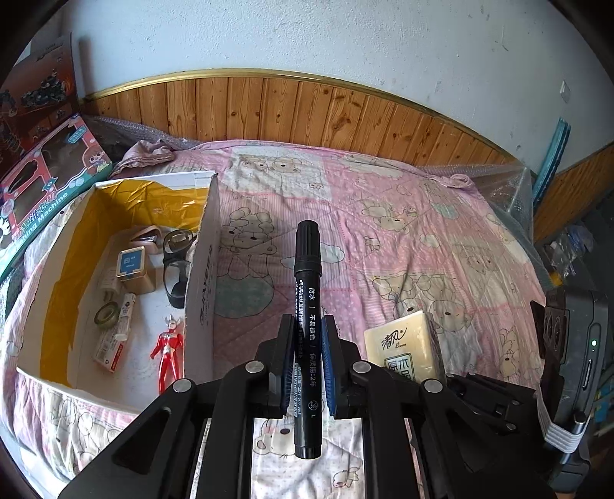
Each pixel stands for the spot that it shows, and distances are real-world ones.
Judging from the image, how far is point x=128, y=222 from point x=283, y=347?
0.396 m

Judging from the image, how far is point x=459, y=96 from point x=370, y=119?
0.325 m

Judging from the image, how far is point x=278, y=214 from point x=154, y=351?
0.318 m

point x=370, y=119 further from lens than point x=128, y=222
Yes

